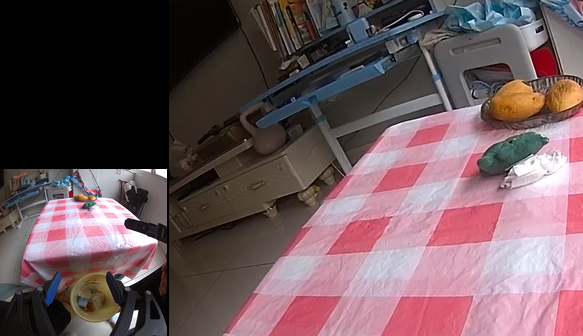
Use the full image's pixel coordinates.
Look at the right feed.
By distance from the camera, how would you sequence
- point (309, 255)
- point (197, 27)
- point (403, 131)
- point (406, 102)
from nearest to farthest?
point (309, 255)
point (403, 131)
point (406, 102)
point (197, 27)

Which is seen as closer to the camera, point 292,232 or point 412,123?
point 412,123

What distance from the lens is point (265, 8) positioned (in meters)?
1.576

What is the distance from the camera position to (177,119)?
249.0 centimetres

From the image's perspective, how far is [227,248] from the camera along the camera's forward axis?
196.2 cm

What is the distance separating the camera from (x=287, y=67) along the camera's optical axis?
5.317 feet

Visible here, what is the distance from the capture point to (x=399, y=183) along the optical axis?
17.47 inches

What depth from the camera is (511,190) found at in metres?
0.323

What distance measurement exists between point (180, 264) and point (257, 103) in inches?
51.05

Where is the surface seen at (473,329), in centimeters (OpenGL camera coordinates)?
(5.7, -9.5, -20.1)

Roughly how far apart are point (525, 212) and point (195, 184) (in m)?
2.322

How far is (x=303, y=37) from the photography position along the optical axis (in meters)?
1.649

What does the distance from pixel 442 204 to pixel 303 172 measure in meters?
1.469

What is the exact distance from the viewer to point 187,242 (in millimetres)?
2601

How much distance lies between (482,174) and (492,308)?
18.8 cm

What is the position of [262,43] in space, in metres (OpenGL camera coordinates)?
(-0.623, 0.703, -1.913)

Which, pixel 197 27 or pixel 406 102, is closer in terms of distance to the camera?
pixel 406 102

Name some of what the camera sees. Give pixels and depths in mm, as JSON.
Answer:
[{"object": "crumpled white wrapper", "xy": [533, 170], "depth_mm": 309}, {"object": "white stool", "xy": [485, 59], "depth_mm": 1243}]
